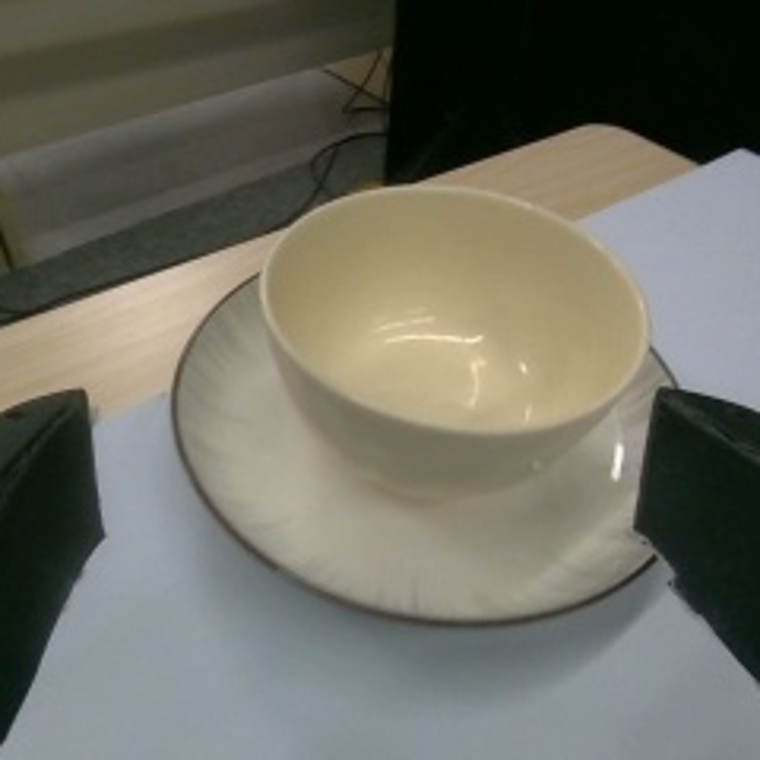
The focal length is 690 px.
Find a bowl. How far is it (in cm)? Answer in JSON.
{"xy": [454, 308], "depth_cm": 27.9}
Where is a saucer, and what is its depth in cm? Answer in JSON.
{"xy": [505, 555], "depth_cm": 22.4}
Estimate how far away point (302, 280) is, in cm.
24.3
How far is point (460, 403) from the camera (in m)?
0.27
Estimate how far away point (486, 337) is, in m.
0.28
